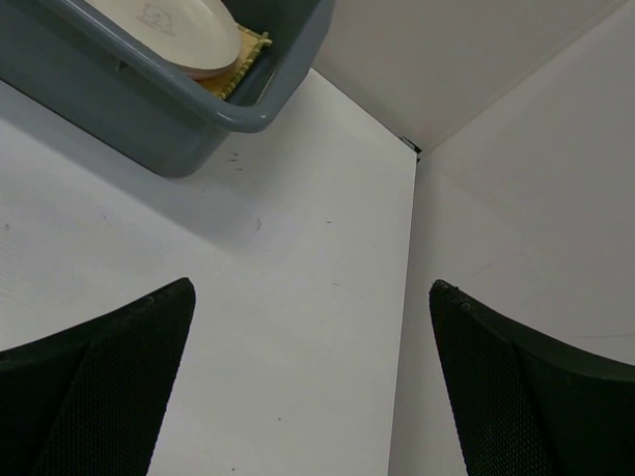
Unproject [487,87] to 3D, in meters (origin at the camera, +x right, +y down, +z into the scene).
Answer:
(0.282, -0.250, 0.665)

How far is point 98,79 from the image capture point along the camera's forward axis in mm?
330

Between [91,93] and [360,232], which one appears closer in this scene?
[91,93]

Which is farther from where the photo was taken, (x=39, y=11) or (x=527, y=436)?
(x=39, y=11)

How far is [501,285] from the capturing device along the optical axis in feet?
1.510

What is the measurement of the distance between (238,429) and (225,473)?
3.4 centimetres

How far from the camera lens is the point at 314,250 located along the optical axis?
19.80 inches

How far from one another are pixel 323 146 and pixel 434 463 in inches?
17.00

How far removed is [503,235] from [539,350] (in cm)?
45.5

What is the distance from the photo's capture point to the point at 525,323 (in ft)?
1.339

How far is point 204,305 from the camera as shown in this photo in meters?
0.388

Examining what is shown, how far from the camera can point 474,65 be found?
646mm

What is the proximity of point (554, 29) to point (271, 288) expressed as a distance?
54.9 cm

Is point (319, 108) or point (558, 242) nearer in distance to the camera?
point (558, 242)

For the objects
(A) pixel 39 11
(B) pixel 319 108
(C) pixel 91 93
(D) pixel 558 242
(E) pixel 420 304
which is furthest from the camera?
(B) pixel 319 108

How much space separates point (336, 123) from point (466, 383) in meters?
0.595

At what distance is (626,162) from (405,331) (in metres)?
0.312

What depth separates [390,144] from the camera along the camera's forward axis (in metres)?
0.727

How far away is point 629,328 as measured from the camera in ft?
1.061

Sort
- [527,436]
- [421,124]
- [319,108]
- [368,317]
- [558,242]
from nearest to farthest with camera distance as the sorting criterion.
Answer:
[527,436] < [558,242] < [368,317] < [319,108] < [421,124]

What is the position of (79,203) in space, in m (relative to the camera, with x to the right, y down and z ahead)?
(-0.211, -0.030, 0.363)

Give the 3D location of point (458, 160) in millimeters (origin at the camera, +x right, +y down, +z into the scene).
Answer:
(238, -132, 682)

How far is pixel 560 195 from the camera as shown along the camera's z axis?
0.454m
